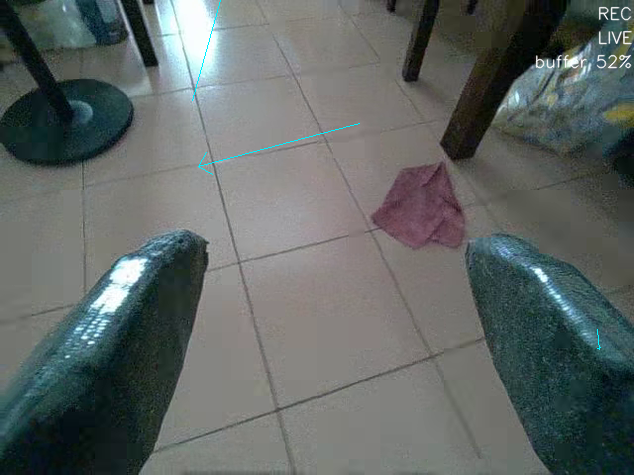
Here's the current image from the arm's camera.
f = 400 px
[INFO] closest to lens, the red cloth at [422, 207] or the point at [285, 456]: The point at [285, 456].
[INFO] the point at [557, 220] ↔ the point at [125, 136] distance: 1.045 m.
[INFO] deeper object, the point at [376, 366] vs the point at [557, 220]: The point at [557, 220].
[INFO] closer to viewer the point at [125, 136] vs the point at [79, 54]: The point at [125, 136].
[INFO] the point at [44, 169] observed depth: 0.921 m.
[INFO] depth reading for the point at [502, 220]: 0.913 m.
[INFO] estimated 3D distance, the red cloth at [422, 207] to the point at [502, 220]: 0.185 m.
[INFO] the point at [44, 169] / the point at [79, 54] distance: 0.436 m.
